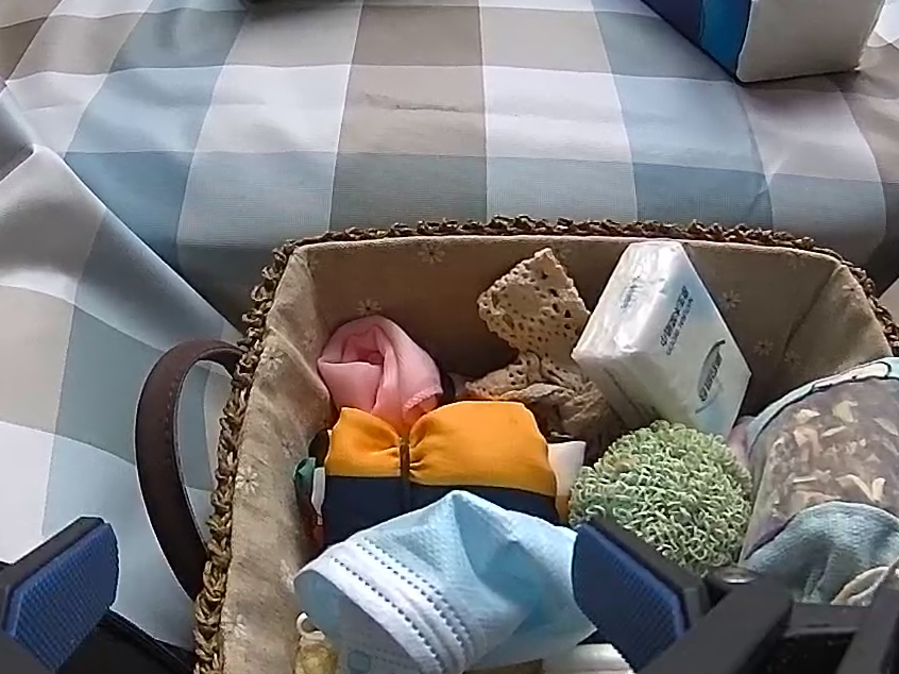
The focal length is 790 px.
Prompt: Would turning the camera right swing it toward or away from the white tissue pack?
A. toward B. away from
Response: A

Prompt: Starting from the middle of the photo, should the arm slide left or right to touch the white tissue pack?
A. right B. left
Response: A

